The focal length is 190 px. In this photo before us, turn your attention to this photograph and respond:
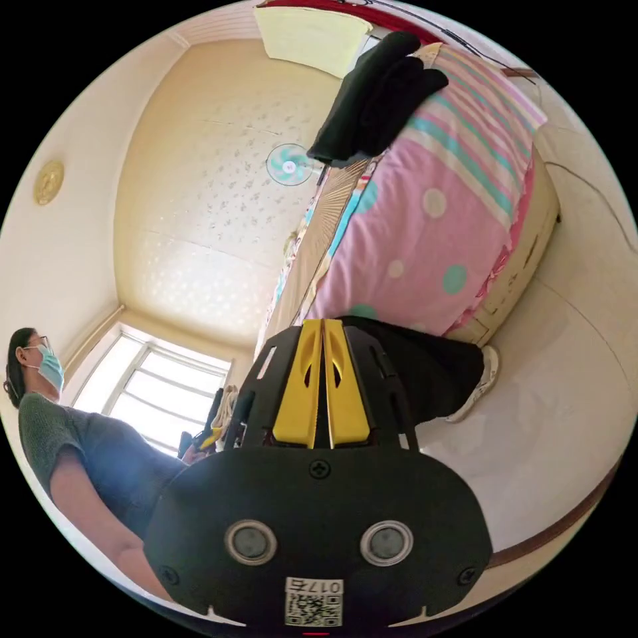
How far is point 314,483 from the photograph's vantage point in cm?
4.0

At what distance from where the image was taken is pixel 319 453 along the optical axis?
0.048 m

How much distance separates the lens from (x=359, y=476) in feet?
0.136

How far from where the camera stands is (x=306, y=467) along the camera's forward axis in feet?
0.145

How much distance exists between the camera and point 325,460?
0.151ft
